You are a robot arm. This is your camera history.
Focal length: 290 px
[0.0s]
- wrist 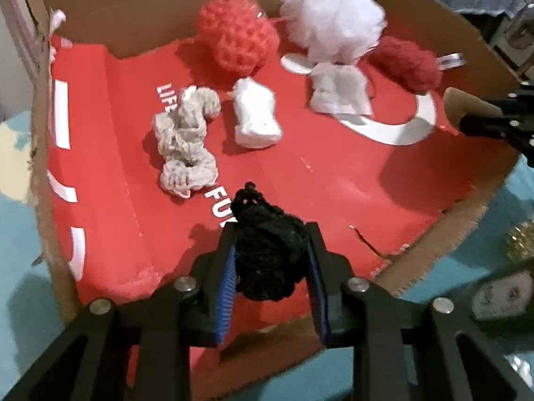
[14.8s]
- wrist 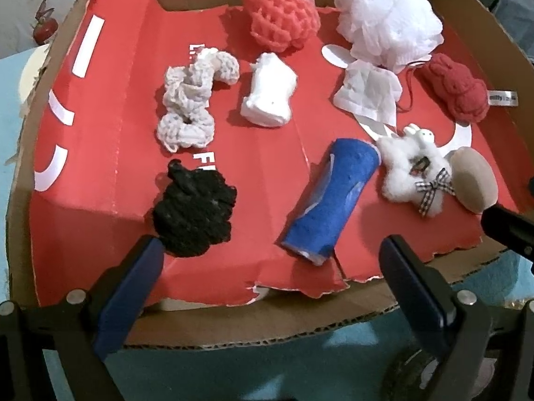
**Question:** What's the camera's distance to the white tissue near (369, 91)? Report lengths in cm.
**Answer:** 18.8 centimetres.

